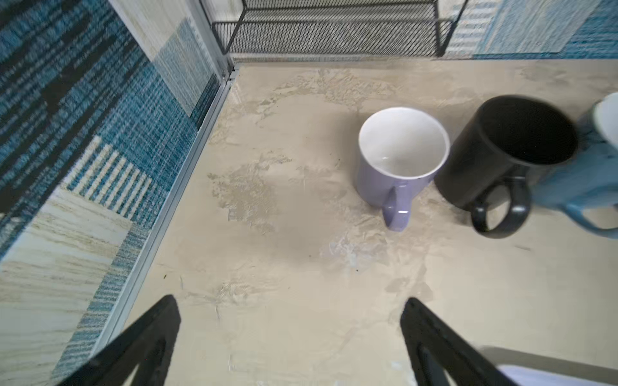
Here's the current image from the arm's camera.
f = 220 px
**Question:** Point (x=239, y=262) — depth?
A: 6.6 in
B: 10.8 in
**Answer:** B

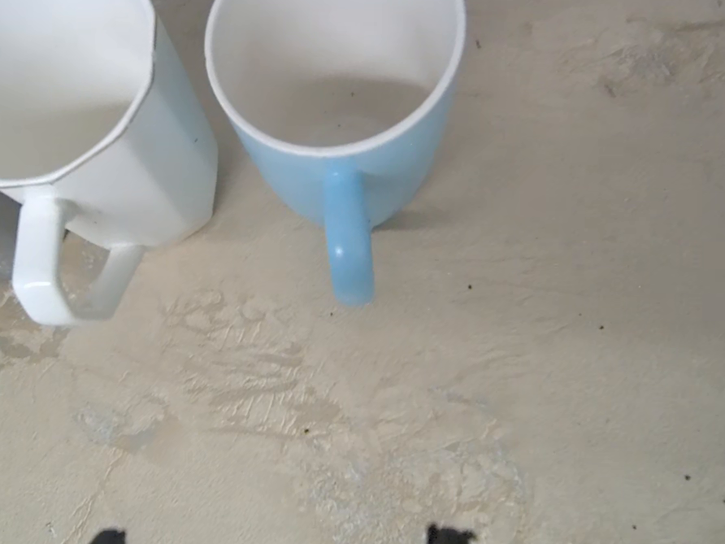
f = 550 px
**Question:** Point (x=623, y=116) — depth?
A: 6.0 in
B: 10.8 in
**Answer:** B

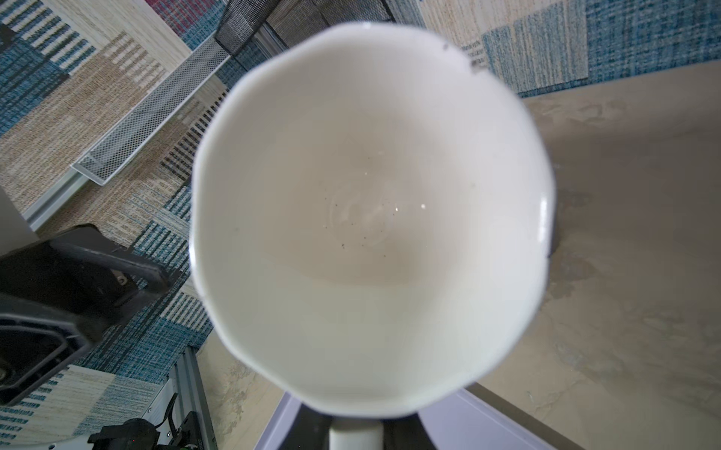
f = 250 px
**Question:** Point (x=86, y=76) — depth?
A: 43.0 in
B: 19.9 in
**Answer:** B

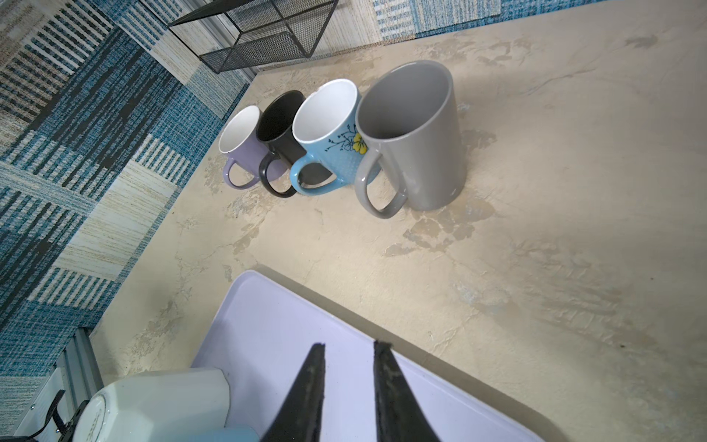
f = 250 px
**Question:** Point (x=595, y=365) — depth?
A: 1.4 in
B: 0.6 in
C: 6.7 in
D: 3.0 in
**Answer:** C

